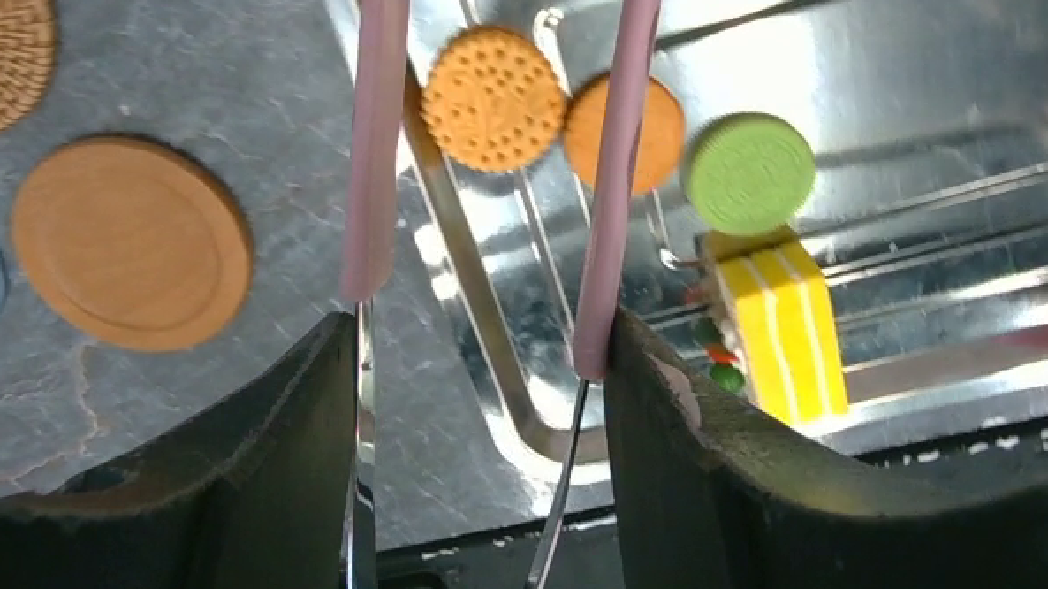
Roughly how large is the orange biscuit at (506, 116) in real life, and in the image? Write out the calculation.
Actual size ≈ 4.7 cm
Edge pixels: (443, 53), (543, 153)
Size in the image = √((543 − 443)² + (153 − 53)²) = 141 px
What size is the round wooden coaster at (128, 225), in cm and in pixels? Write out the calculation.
Actual size ≈ 8.9 cm
Edge pixels: (30, 175), (236, 312)
Size in the image = √((236 − 30)² + (312 − 175)²) = 247 px
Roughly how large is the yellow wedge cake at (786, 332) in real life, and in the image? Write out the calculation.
Actual size ≈ 6.8 cm
Edge pixels: (760, 250), (815, 418)
Size in the image = √((815 − 760)² + (418 − 250)²) = 177 px
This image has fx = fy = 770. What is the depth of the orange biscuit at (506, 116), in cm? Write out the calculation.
Depth = focal length × actual size ÷ size in the image = 770 × 4.7 ÷ 141 = 25.7 cm
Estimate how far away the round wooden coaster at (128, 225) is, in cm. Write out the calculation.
Depth = focal length × actual size ÷ size in the image = 770 × 8.9 ÷ 247 = 27.7 cm
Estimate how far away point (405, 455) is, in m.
0.338
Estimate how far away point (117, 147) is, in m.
0.271
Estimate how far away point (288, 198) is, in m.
0.286
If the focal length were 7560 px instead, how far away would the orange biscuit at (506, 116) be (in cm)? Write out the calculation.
Depth = focal length × actual size ÷ size in the image = 7560 × 4.7 ÷ 141 = 252.0 cm
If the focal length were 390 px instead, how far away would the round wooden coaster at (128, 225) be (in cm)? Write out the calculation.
Depth = focal length × actual size ÷ size in the image = 390 × 8.9 ÷ 247 = 14.1 cm
